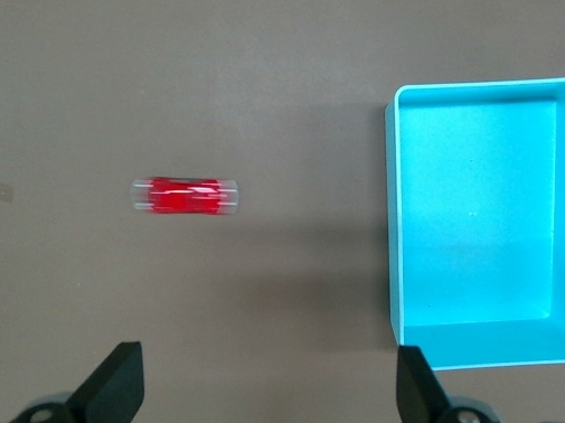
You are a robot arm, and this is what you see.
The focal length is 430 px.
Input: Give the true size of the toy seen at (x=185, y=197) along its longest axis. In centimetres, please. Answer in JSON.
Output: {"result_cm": 13.6}
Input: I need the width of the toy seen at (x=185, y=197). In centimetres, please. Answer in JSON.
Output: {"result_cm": 4.4}
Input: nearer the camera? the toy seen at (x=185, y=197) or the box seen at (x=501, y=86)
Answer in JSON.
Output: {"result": "box"}
